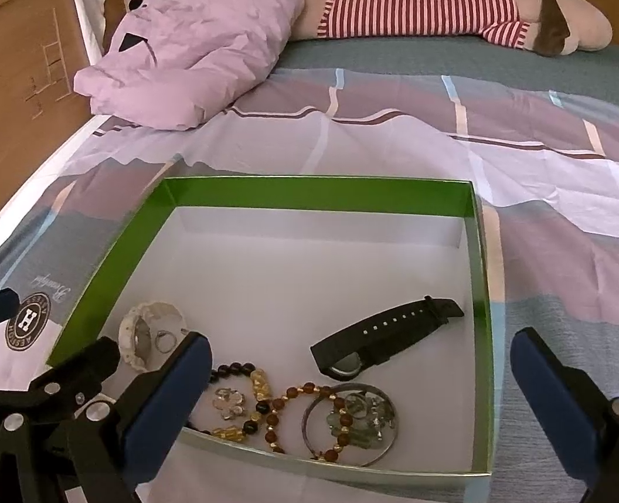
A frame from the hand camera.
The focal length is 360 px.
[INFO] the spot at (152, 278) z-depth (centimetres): 31.8
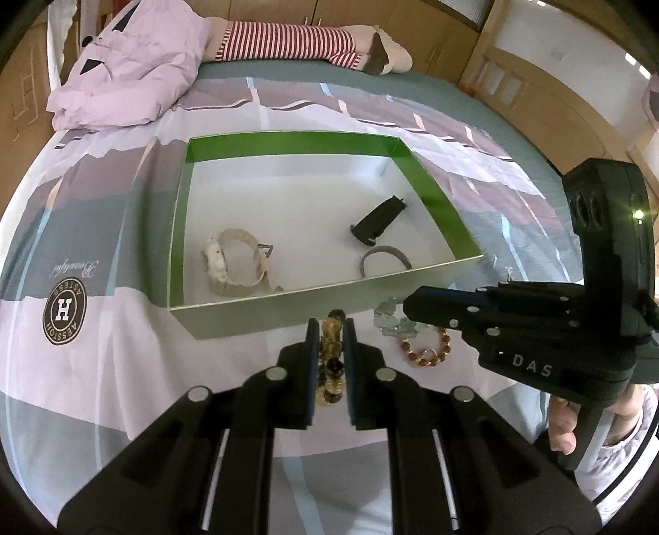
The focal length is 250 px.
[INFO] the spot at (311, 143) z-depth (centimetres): 28.8
